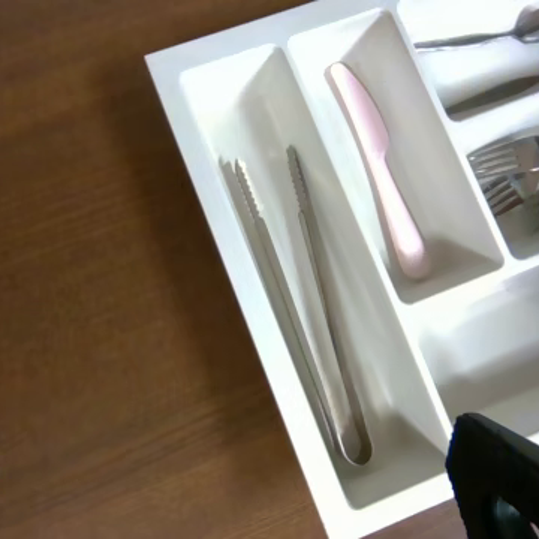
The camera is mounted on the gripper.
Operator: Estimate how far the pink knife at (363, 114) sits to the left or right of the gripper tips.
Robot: Should be 10.7 centimetres right.
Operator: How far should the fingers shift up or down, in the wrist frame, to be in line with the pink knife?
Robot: 1.6 centimetres up relative to the gripper axis.
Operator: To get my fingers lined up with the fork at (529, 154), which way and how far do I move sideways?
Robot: Probably 23.2 centimetres right.
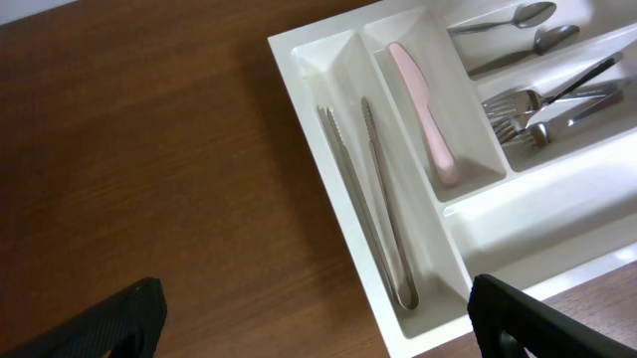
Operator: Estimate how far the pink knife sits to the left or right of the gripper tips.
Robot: Should be 13.9 centimetres right.
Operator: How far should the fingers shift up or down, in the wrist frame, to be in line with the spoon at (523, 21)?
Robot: 7.4 centimetres up relative to the gripper axis.
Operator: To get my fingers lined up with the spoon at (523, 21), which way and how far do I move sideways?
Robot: Probably 24.6 centimetres right.
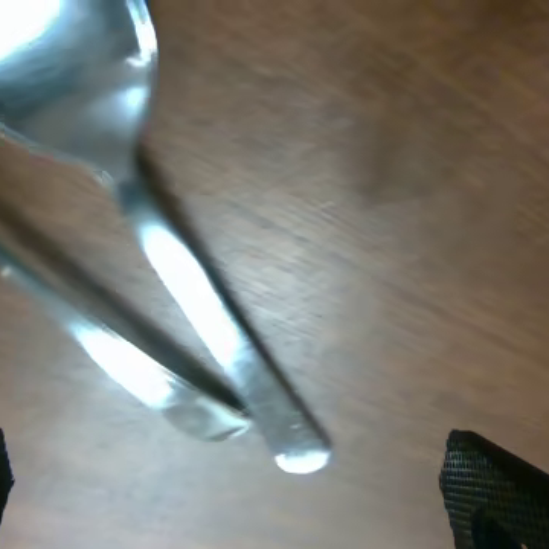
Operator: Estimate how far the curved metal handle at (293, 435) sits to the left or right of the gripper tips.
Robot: Should be 2.4 centimetres right.
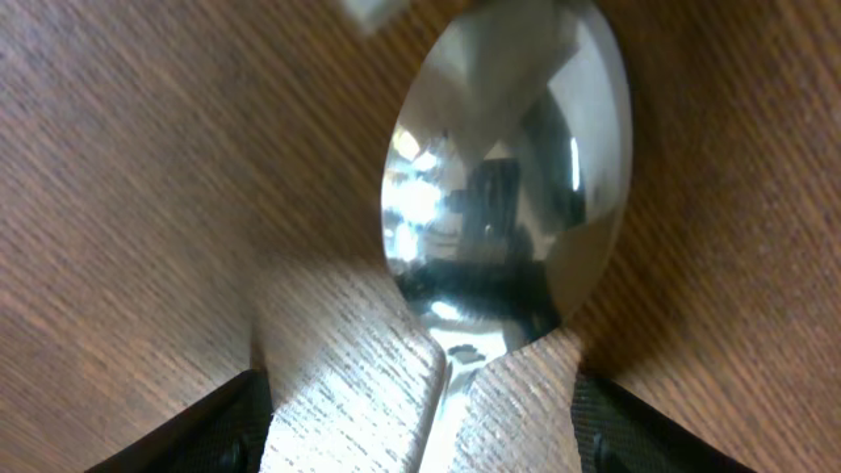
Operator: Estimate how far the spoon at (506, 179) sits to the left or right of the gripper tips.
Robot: Should be 1.6 centimetres right.
